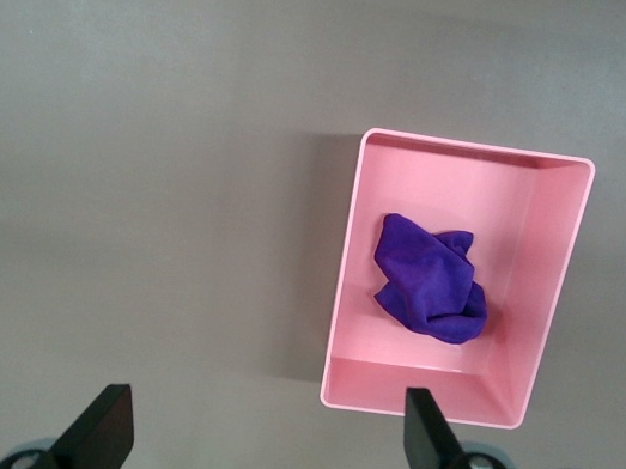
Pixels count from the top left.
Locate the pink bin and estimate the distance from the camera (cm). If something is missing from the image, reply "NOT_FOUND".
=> (559, 239), 51.0 centimetres
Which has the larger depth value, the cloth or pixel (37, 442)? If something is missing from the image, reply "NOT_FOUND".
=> pixel (37, 442)
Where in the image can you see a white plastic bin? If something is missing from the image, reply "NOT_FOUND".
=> NOT_FOUND
